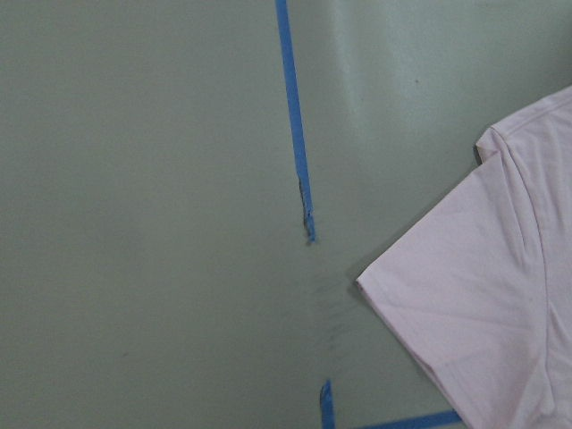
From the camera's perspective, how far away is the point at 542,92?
1.208 ft

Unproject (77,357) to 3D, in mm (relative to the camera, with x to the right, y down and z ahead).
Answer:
(-137, 92, 271)

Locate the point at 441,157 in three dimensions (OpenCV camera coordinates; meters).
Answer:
(0.127, -0.048, 0.340)

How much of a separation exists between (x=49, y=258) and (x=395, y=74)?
11.78 inches

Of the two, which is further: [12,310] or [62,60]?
[62,60]

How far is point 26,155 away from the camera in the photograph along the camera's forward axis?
29.1 cm

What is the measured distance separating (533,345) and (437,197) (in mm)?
134

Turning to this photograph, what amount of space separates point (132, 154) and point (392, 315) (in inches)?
8.80

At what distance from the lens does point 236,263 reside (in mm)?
298

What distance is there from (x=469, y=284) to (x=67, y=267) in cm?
29.4

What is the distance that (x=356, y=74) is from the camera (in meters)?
0.343

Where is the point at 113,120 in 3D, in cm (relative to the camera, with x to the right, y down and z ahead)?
(-12.7, -7.1, 30.5)

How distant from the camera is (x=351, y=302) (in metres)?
0.305

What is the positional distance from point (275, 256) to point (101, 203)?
5.06 inches

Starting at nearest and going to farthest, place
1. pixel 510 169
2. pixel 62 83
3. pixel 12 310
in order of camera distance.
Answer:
pixel 12 310, pixel 62 83, pixel 510 169

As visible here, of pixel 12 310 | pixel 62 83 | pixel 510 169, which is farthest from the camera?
pixel 510 169

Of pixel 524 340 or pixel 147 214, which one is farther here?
pixel 524 340

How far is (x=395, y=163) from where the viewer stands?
0.333m

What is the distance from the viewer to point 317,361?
0.293 m

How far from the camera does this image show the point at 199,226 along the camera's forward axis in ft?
0.981

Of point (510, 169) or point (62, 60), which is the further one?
point (510, 169)

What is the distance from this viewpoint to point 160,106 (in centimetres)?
31.2

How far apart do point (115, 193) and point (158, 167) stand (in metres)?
0.035
